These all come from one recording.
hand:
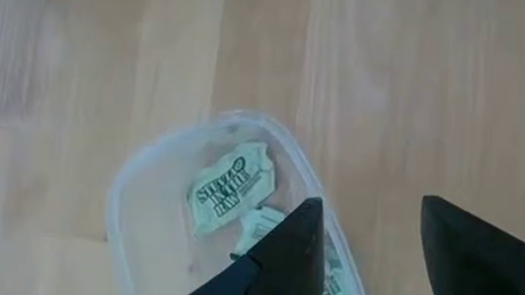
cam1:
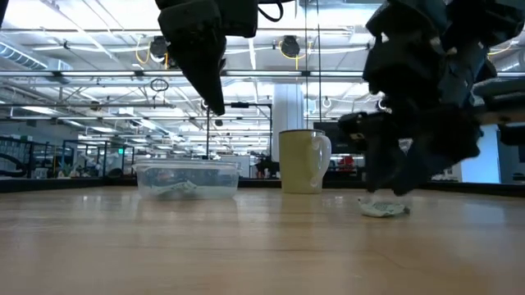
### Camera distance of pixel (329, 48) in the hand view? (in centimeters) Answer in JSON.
{"estimate_cm": 21.5}

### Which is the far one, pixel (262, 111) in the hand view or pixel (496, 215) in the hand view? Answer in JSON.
{"estimate": "pixel (262, 111) in the hand view"}

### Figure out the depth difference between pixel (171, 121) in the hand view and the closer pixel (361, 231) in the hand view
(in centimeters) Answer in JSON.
{"estimate_cm": 3.2}

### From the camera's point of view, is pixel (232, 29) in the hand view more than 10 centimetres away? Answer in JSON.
{"estimate": true}

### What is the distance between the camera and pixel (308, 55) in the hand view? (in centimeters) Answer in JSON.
{"estimate_cm": 21.8}

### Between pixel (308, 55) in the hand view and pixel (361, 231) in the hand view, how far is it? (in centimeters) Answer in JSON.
{"estimate_cm": 9.4}

